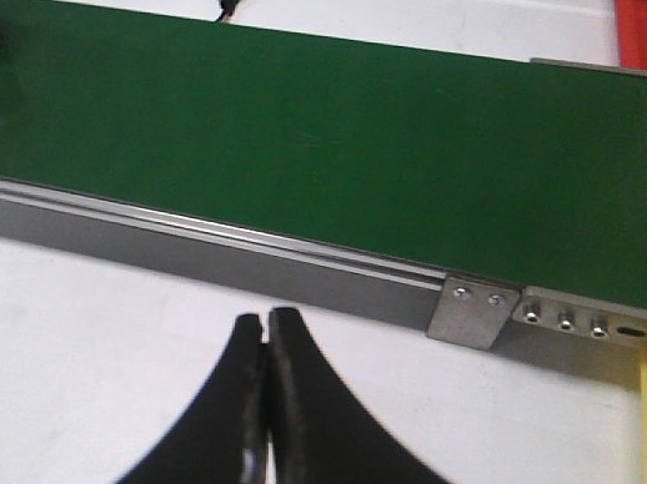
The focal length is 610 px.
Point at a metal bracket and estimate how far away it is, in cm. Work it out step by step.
Position in the image: (472, 309)
Edges: (437, 304), (505, 321)
Size in the image = √((505 − 437)² + (321 − 304)²) = 70 px
Actual size ≈ 3.3 cm
Distance from the camera = focal length × actual size ÷ size in the image = 610 × 3.3 ÷ 70 = 28.8 cm
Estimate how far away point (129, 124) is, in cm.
34.9
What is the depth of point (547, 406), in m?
0.31
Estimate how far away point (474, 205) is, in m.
0.30
